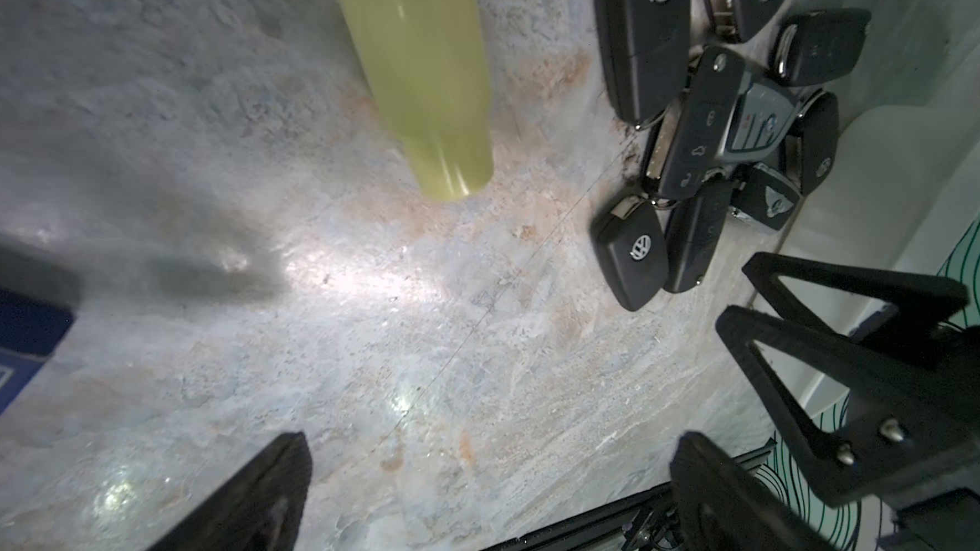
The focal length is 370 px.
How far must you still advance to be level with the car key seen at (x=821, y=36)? The car key seen at (x=821, y=36): 5.7 in.
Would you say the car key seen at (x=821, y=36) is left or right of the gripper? From what I can see, right.
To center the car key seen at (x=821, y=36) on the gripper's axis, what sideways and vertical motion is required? You'd move 6.6 in right and 3.5 in up.
